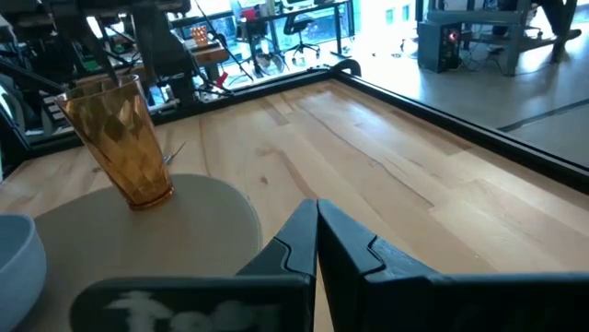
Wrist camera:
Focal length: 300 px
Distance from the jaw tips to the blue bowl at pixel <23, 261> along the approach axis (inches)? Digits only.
4.1

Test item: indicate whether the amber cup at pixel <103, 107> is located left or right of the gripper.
left

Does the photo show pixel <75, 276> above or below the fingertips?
below

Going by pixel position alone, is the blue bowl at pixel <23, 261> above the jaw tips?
no

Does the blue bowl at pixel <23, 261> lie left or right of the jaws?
left

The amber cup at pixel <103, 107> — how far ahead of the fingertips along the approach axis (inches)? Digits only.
8.5

